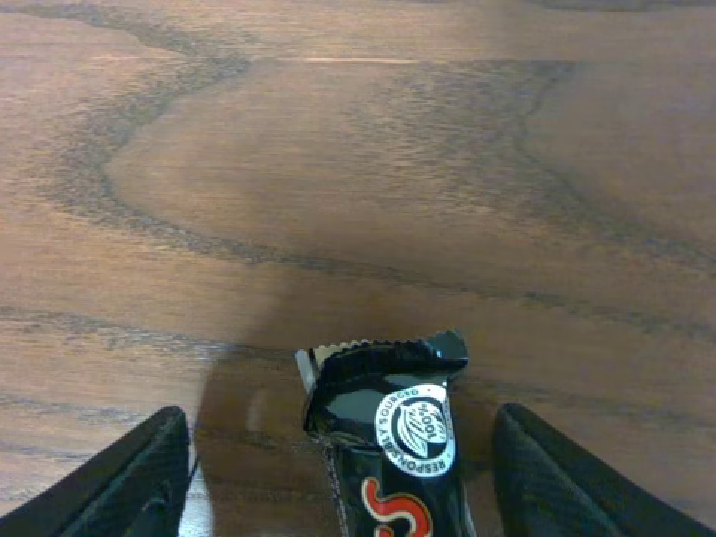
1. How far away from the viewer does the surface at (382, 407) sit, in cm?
8.1 cm
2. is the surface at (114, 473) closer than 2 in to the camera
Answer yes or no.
No
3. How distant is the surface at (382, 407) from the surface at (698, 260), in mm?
74 mm
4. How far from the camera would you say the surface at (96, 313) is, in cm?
10.7 cm
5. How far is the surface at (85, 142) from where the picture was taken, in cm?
11.3 cm
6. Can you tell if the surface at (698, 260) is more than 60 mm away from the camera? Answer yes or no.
Yes
